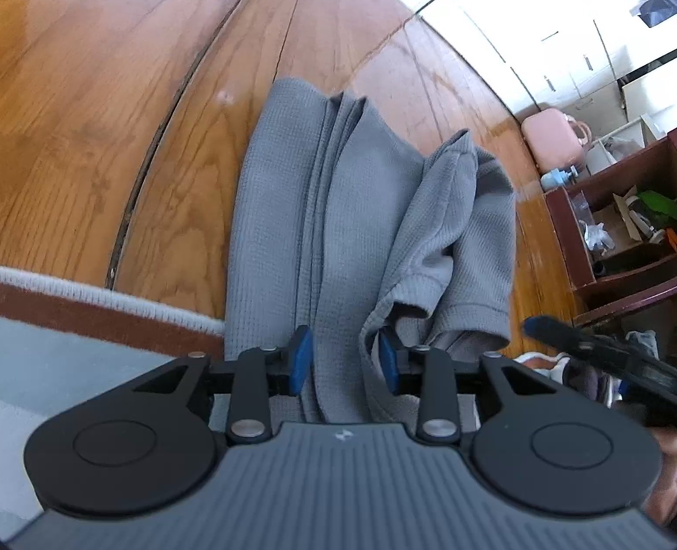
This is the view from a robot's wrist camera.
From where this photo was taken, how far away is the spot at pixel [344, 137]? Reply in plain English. The camera is 20.2 centimeters from the spot at pixel [344, 137].
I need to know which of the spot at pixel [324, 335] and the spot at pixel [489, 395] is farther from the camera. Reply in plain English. That would be the spot at pixel [324, 335].
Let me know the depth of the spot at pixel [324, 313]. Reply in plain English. Approximately 16.3 centimeters.
